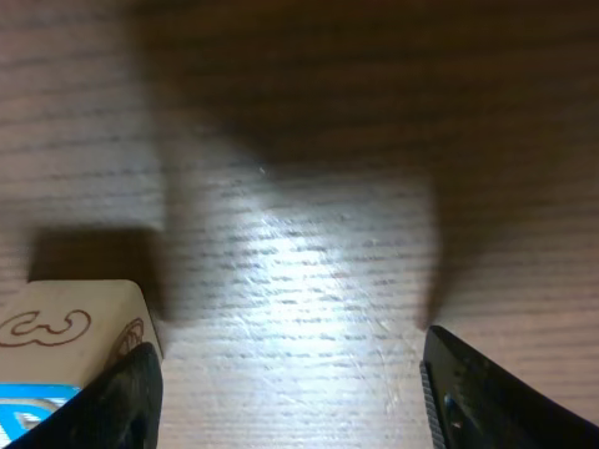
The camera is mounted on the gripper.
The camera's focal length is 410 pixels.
Question: Camera distance of the point at [255, 188]?
Answer: about 8.4 cm

Question: Give me the range from the camera to the point at [275, 261].
Answer: about 9.3 cm

Question: Give the depth of the point at [303, 39] relative to the camera.
Answer: about 7.0 cm

Question: Give me the direct distance from the point at [303, 39] to the point at [275, 261].
Answer: about 4.7 cm

Question: How far back from the lens is the point at [396, 102]?
Answer: about 7.5 cm

Question: Could you work out the distance between the point at [219, 223] and the point at [171, 35]?
Answer: about 3.8 cm

Question: Could you estimate how far the point at [171, 35] is from the camera?
Answer: about 7.0 cm

